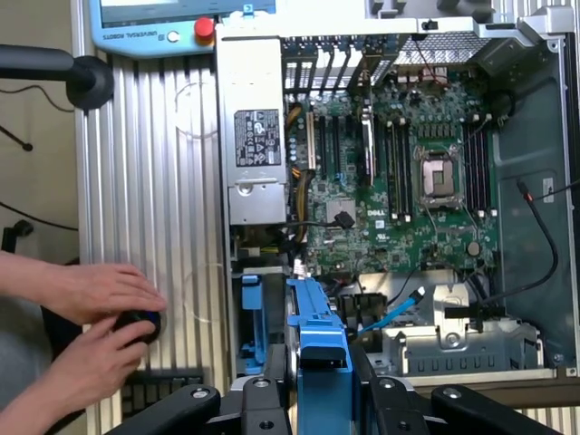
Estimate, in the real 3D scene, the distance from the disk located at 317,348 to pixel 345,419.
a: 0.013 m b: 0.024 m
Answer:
b
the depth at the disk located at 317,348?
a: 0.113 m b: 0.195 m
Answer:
a
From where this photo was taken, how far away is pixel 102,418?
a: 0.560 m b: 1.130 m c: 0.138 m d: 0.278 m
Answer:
a
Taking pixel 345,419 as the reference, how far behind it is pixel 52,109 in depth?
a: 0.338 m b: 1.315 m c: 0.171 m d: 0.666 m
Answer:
b
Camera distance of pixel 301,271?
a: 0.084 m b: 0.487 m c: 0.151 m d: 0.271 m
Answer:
b
